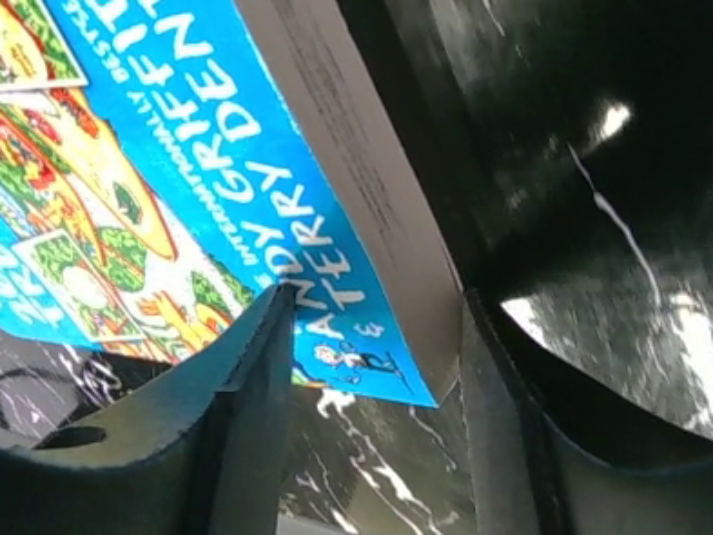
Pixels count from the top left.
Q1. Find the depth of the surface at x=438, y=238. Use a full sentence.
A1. Along the camera's viewing axis, the surface at x=438, y=238 is 13.8 centimetres out.

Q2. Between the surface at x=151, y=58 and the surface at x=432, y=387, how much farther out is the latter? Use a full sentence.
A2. Along the optical axis, the surface at x=432, y=387 is offset behind the surface at x=151, y=58 by 2.3 centimetres.

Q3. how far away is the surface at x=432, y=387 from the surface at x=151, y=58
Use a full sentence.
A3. The real-world distance between the surface at x=151, y=58 and the surface at x=432, y=387 is approximately 8.1 centimetres.

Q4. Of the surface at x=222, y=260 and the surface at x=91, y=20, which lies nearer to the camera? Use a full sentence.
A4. The nearer to the camera, of the surface at x=222, y=260 and the surface at x=91, y=20, is the surface at x=91, y=20.

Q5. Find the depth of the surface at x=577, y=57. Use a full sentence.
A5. The distance from the camera to the surface at x=577, y=57 is 10.4 centimetres.

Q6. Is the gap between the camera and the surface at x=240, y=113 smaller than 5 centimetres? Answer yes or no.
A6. No.

